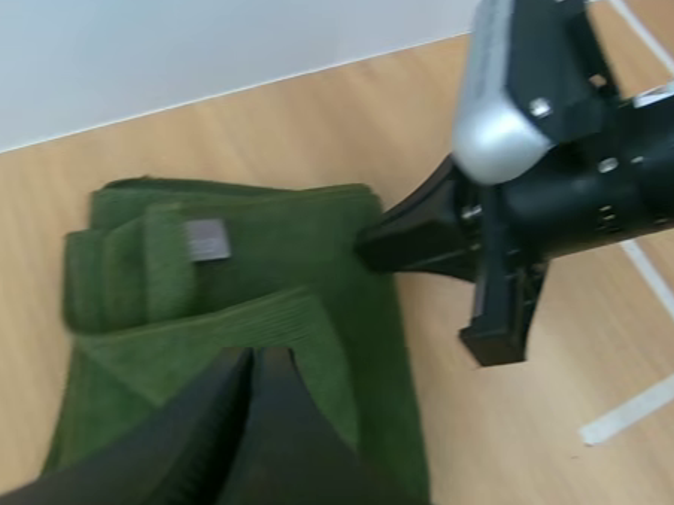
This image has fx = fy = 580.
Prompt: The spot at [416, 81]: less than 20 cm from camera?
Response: Nope

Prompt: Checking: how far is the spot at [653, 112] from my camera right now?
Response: Approximately 21.2 cm

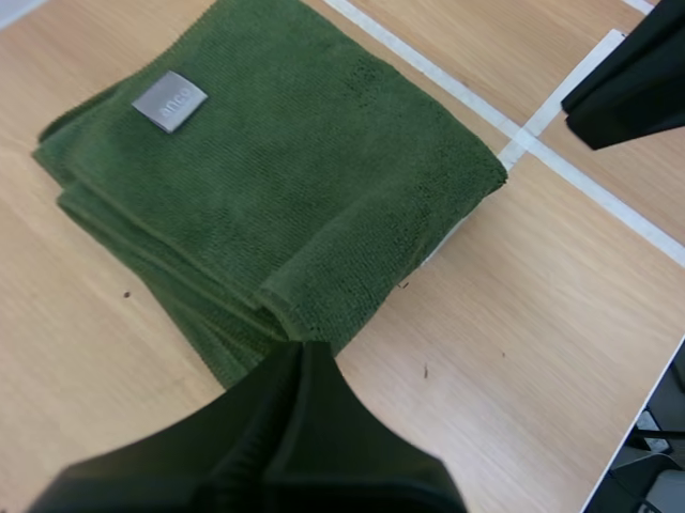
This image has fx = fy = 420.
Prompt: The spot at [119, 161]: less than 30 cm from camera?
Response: Yep

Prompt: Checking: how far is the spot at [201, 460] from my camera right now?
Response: Approximately 5.8 cm

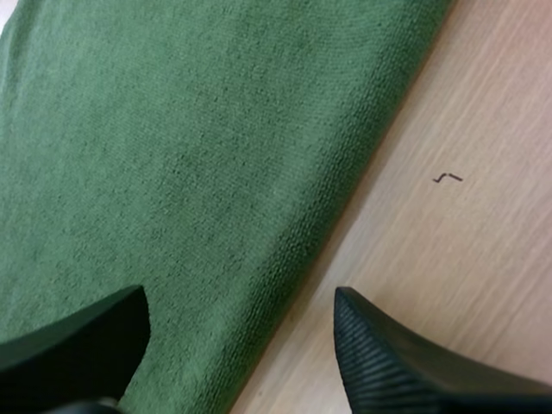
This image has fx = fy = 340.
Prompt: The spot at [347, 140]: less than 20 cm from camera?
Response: Yep

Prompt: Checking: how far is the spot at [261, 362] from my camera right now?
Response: Approximately 14.5 cm

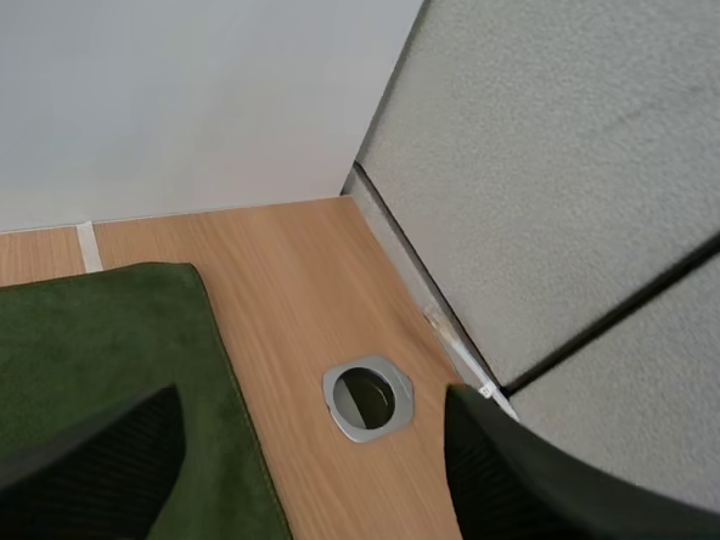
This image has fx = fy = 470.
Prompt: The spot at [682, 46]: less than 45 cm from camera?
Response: Yep

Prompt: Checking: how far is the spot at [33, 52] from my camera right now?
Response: Approximately 26.1 cm

